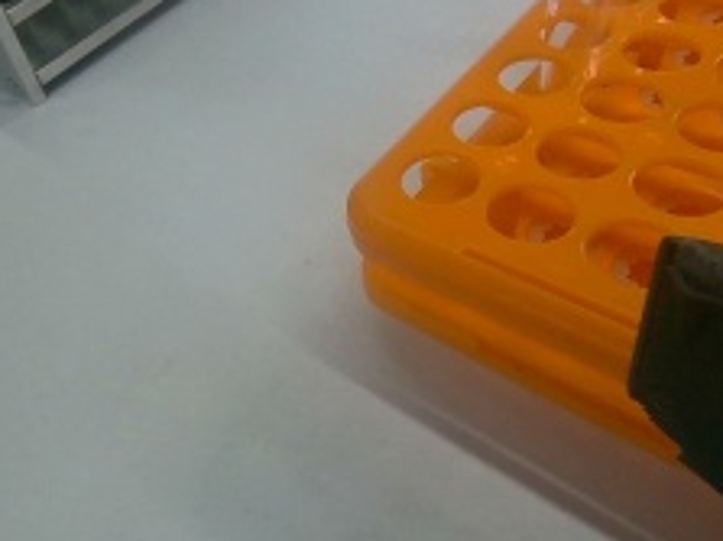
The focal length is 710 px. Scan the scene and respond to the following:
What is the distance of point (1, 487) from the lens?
17.6 cm

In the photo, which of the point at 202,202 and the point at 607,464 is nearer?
the point at 607,464

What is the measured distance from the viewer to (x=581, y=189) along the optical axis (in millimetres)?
166

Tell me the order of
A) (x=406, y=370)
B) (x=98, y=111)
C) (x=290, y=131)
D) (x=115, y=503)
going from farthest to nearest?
1. (x=98, y=111)
2. (x=290, y=131)
3. (x=406, y=370)
4. (x=115, y=503)

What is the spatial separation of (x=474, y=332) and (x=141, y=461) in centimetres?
9.2

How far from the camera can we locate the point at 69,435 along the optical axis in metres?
0.186

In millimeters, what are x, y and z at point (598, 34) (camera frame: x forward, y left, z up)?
(204, -62, 64)

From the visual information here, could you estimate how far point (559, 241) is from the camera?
157 mm

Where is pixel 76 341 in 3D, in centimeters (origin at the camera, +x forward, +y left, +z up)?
(20.7, 8.9, -2.2)

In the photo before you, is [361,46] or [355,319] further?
[361,46]

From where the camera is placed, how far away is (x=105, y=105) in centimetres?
29.0

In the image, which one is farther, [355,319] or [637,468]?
[355,319]

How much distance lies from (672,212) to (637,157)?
0.050 ft

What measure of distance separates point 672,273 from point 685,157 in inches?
3.77

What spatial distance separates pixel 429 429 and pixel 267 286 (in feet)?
0.219

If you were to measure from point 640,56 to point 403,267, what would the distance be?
9.1 centimetres

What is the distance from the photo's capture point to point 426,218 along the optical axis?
16.4cm

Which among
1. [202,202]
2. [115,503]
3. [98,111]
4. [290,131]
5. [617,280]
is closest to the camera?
[617,280]

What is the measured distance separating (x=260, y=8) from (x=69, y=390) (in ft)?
0.690

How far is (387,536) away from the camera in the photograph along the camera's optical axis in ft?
0.545

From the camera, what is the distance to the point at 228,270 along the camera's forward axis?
8.77 inches

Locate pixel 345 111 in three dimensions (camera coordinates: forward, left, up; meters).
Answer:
(0.271, 0.007, 0.060)

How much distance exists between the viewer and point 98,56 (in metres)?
0.315
